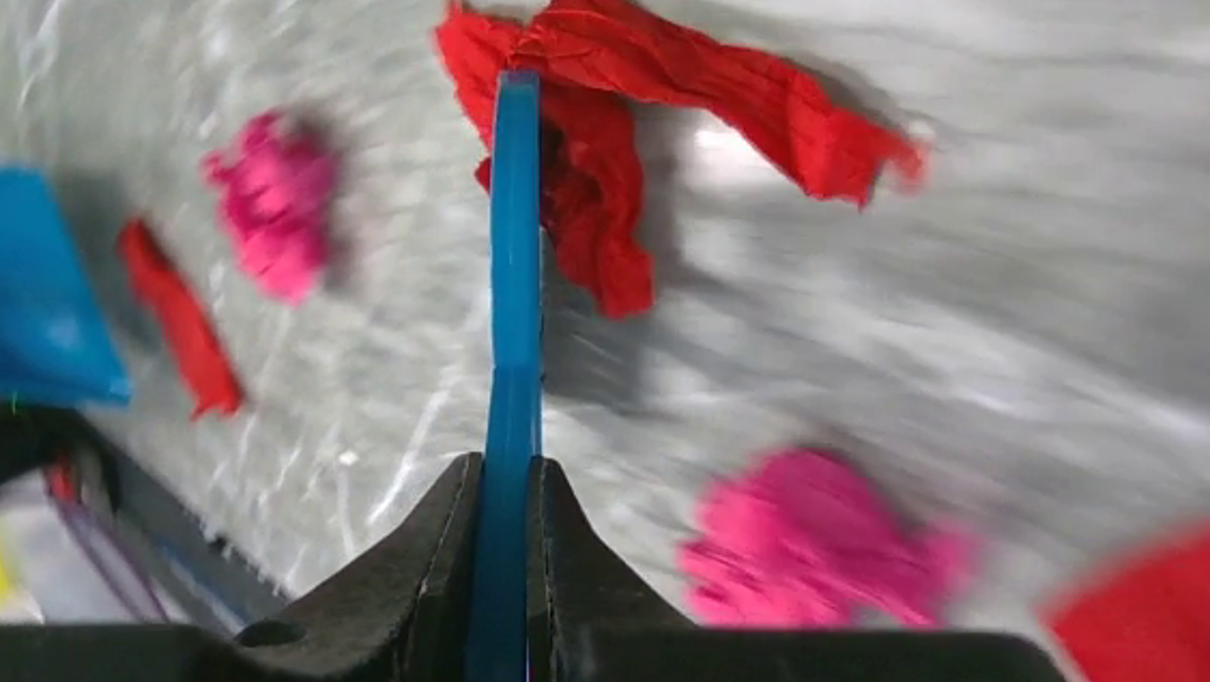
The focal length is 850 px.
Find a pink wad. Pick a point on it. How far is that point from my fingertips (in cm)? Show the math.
Where the fingertips would meet: pixel (507, 474), depth ~ 14.9 cm
Pink wad: pixel (802, 547), depth ~ 19.6 cm
Ahead = object depth - fingertip depth = 19.6 - 14.9 = 4.7 cm
Right of the fingertips ~ 6.7 cm
Down from the fingertips ~ 2.3 cm
Distance = sqrt(ahead**2 + right**2 + down**2) = sqrt(4.7**2 + 6.7**2 + 2.3**2) = 8.5 cm
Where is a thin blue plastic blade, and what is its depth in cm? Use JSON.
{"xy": [519, 405], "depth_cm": 14.4}
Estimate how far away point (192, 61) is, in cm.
31.1
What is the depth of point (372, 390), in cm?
32.2
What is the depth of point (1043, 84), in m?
0.15
